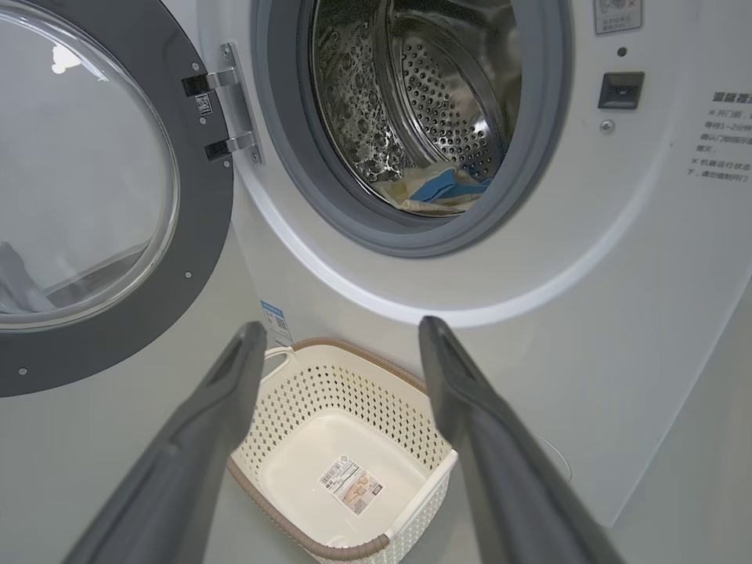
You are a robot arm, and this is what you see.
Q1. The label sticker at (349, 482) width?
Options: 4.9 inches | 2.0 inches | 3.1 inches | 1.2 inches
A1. 2.0 inches

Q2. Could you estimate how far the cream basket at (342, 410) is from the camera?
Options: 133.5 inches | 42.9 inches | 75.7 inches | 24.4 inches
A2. 24.4 inches

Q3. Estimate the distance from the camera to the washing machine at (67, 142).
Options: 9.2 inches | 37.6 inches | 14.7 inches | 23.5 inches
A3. 14.7 inches

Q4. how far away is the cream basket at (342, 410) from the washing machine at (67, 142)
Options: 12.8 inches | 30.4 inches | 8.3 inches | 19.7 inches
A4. 19.7 inches

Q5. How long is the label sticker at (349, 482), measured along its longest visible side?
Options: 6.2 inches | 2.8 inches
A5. 2.8 inches

